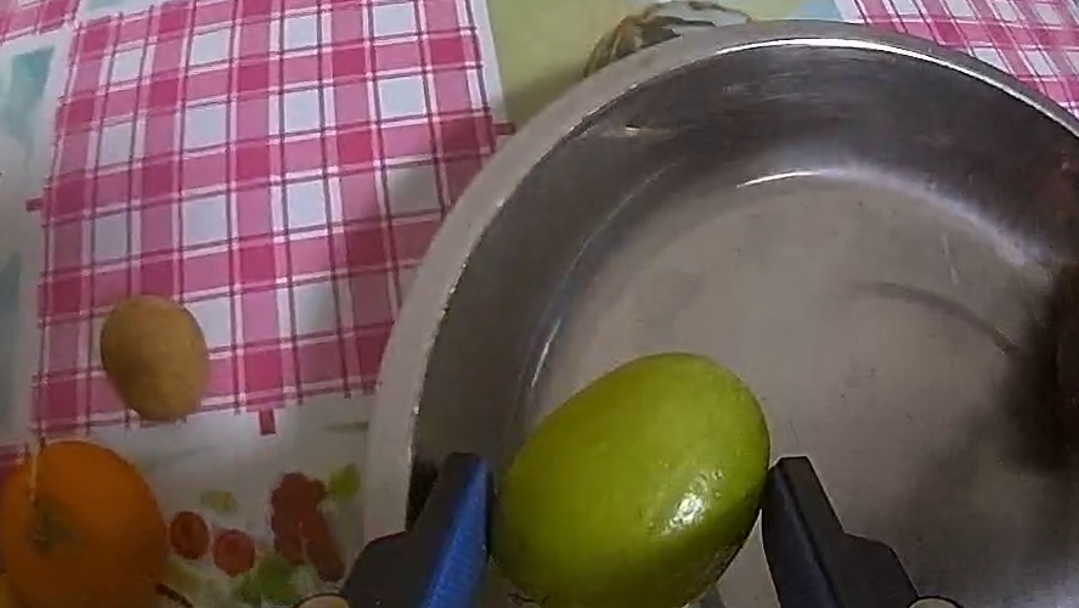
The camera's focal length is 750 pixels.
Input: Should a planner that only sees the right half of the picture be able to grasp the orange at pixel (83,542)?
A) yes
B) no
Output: B)
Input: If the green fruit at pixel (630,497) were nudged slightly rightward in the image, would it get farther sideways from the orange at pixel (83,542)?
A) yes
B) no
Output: A)
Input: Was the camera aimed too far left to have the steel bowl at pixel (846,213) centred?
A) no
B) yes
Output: B)
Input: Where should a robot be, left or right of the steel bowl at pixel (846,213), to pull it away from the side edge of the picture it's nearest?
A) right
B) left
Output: B)
